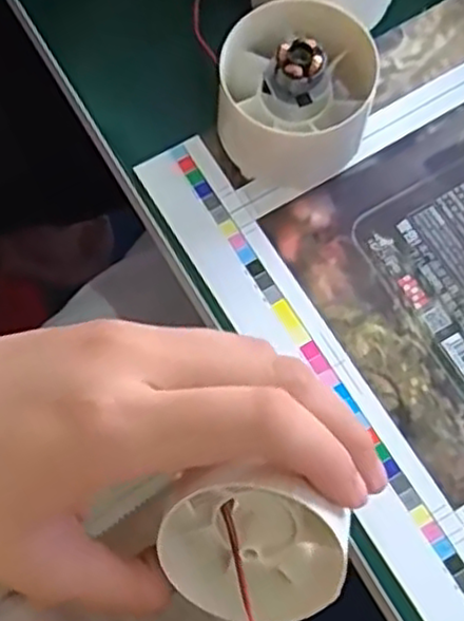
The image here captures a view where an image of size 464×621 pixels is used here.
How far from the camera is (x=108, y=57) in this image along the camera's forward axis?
0.331 meters

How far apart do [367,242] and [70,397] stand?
0.441ft

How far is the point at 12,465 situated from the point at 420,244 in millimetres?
165

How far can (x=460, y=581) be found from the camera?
0.748 feet

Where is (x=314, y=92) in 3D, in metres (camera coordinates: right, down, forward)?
(0.027, -0.070, 0.253)

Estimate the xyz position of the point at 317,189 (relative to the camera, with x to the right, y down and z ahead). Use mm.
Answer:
(31, -43, 277)

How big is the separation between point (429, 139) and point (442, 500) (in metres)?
0.133

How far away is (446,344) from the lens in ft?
0.840

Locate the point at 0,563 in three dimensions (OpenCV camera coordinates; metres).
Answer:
(-0.060, 0.066, 0.182)

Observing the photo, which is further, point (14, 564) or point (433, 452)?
point (433, 452)

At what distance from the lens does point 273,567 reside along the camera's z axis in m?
0.220

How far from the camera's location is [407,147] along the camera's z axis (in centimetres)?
28.3

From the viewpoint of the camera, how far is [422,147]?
11.15 inches

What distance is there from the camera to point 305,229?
10.68 inches

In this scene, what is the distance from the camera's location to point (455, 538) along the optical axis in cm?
23.2

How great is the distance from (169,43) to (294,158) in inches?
4.07

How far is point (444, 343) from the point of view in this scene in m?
0.256

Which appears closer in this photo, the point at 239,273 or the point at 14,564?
the point at 14,564

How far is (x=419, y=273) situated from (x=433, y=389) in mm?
42

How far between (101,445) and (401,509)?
11.2 centimetres
